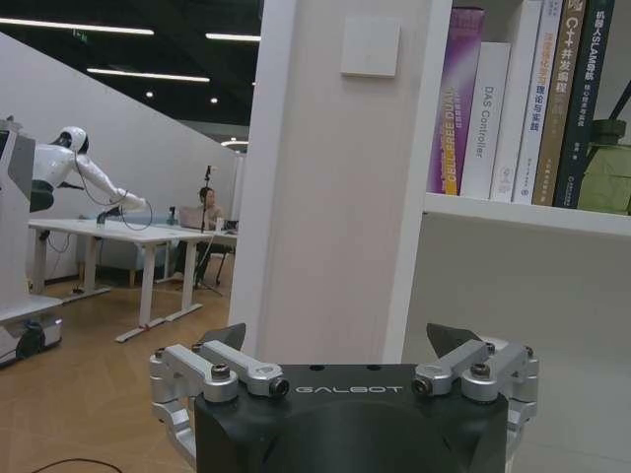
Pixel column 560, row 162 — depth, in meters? About 0.397m.
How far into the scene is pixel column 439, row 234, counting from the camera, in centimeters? Maybe 59.6cm.
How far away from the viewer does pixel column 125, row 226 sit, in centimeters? Roughly 324.9cm from the viewpoint.
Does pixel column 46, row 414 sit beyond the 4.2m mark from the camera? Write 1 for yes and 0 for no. 0
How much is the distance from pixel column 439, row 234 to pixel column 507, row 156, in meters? 0.208m or so.
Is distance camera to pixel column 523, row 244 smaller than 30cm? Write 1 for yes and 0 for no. 0
